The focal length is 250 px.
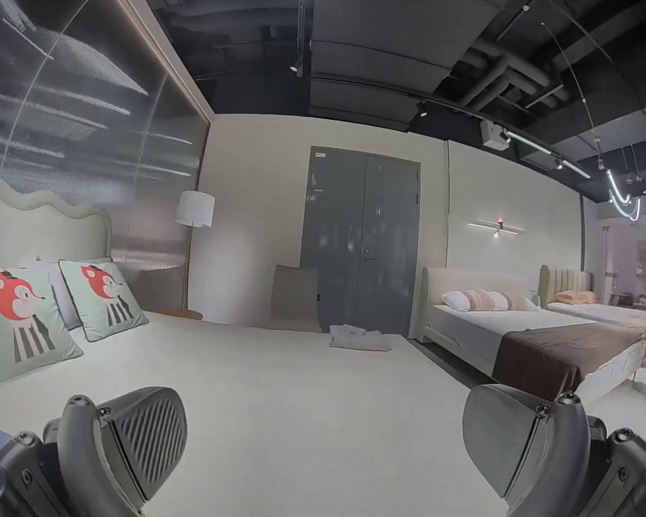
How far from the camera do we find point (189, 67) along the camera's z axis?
9.240 feet

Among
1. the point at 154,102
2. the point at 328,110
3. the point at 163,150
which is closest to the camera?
the point at 154,102

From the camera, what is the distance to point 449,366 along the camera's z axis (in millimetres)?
2134

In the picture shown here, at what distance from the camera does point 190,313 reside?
187.4cm

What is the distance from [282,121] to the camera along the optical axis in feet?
9.701

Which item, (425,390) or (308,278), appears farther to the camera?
(308,278)

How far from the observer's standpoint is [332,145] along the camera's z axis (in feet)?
9.832

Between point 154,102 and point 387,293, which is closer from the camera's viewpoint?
point 154,102

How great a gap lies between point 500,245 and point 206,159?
13.914 feet

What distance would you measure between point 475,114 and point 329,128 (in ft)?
5.980

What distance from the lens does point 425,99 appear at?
2.251m

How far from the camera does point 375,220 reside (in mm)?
3037

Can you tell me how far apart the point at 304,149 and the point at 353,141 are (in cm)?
63.5

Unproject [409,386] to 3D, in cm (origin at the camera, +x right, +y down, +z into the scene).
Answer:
(29.6, 44.1, 76.6)

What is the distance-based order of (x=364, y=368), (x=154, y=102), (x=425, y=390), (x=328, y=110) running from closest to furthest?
(x=425, y=390), (x=364, y=368), (x=154, y=102), (x=328, y=110)

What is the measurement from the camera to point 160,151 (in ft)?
6.383

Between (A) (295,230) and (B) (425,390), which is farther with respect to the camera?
(A) (295,230)

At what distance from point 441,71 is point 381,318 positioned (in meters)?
2.843

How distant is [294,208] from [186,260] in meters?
1.444

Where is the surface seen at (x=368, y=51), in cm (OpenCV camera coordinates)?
(39.2, -183.8, 173.3)

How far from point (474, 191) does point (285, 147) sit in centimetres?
265.9

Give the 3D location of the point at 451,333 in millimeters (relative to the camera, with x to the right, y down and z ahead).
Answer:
(1290, 751, 2251)

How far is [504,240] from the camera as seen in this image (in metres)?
3.127
